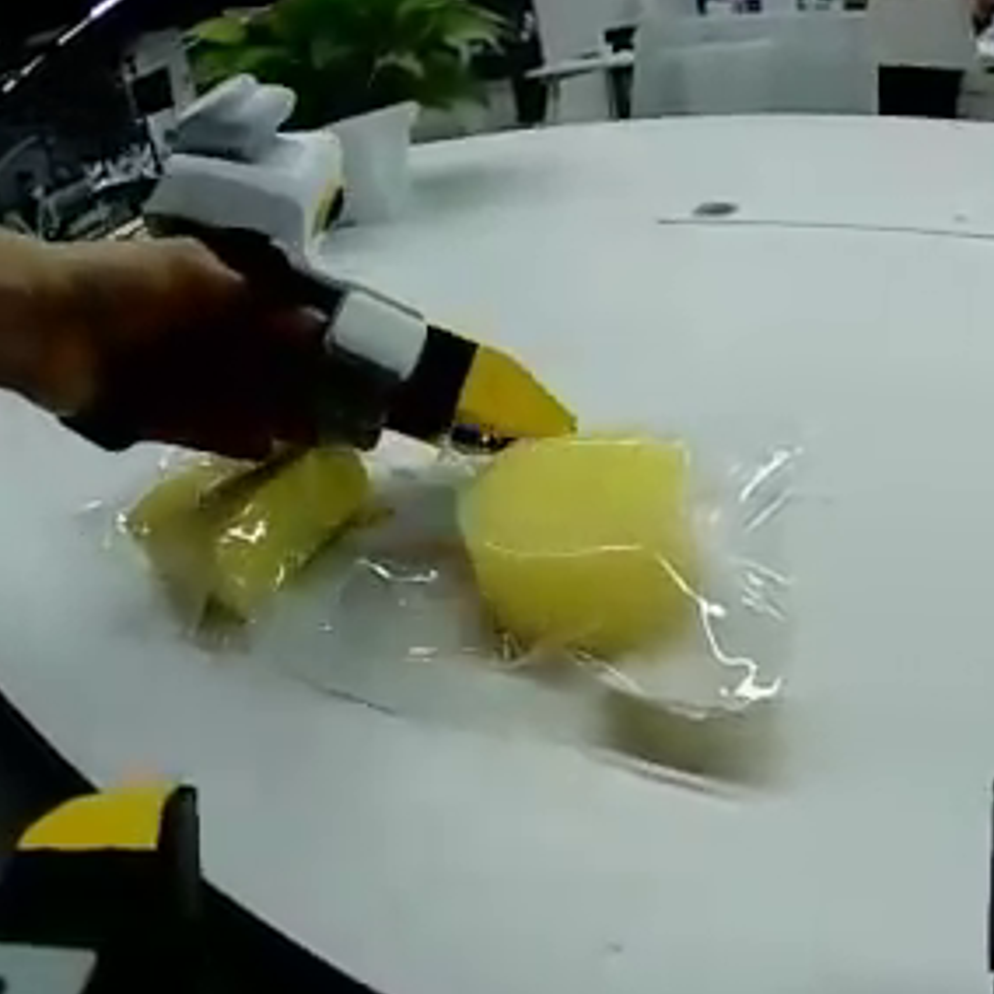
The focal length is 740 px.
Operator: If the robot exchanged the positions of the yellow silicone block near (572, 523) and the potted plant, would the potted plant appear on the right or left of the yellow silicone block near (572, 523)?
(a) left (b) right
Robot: b
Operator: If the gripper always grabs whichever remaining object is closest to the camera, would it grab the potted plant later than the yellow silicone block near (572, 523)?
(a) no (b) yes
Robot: b
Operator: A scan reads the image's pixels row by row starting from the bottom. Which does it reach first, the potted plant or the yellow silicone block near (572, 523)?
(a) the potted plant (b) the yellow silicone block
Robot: b
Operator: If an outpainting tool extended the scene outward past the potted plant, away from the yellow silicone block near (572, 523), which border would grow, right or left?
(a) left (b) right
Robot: a
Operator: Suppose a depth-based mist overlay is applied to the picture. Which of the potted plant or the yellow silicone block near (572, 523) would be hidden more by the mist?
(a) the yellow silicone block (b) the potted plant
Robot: b
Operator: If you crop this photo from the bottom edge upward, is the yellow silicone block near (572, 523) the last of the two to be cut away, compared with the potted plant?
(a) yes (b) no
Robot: b
